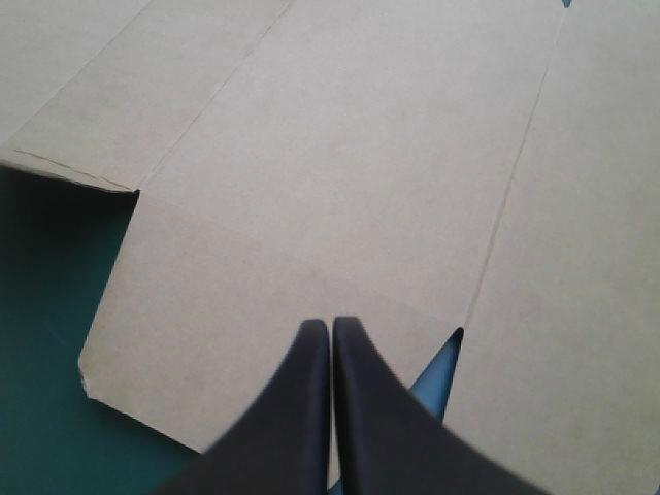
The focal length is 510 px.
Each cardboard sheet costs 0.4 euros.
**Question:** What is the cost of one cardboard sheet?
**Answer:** 0.4 euros

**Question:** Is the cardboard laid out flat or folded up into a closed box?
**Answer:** The cardboard is laid out mostly flat, not folded into a closed box.

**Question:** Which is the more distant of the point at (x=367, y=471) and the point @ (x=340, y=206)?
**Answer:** point @ (x=340, y=206)

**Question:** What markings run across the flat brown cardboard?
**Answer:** Straight crease lines

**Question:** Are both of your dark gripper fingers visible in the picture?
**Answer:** Yes, both are.

